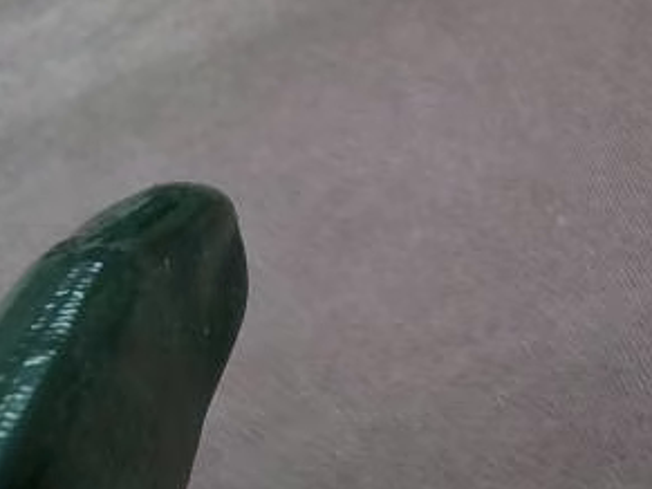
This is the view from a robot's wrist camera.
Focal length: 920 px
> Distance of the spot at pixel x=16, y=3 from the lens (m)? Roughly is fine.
I'd say 0.39 m.
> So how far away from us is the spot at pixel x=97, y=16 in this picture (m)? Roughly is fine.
About 0.36 m from the camera.
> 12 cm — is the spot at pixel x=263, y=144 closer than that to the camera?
no
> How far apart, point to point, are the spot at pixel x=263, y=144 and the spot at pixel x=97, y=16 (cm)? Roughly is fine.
That's roughly 13 cm.
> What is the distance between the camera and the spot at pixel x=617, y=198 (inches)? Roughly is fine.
Roughly 8 in.
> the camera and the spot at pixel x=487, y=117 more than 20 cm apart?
yes
